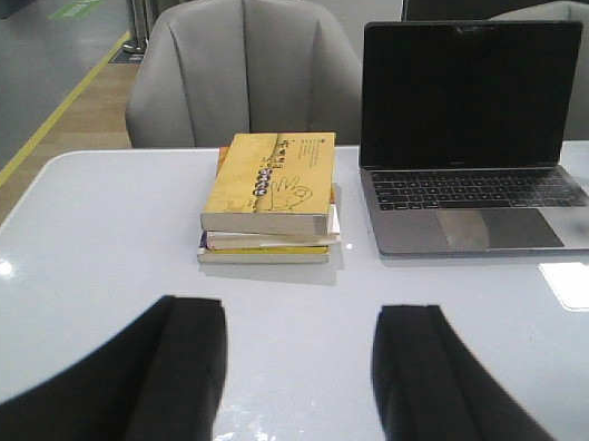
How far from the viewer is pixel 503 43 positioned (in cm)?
74.1

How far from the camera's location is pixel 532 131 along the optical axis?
795mm

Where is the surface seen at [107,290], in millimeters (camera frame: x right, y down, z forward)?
(-205, 76, 608)

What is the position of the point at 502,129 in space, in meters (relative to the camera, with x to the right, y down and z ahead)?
(0.303, -0.132, 0.792)

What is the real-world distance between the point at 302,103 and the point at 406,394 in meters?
1.078

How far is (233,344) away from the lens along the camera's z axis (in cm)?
53.9

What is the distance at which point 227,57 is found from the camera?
1093 mm

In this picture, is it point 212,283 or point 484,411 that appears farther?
point 212,283

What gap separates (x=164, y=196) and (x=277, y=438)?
413 millimetres

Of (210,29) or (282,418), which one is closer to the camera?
(282,418)

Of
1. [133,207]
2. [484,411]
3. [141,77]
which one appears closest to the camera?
[484,411]

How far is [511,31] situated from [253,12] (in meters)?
0.541

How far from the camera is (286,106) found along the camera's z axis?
1.137 m

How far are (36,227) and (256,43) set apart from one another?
59.0cm

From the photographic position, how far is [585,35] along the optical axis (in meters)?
1.035

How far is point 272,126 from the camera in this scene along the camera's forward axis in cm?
116.8

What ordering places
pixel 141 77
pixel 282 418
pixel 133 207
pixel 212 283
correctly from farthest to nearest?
pixel 141 77, pixel 133 207, pixel 212 283, pixel 282 418

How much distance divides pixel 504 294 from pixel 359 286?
15.8 cm

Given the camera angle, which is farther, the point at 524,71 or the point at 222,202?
the point at 524,71

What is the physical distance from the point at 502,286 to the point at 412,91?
30.7cm

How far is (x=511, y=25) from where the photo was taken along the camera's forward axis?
733 millimetres

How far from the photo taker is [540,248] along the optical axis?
646 millimetres

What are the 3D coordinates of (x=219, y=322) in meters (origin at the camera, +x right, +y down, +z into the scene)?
(-0.015, 0.020, 0.108)
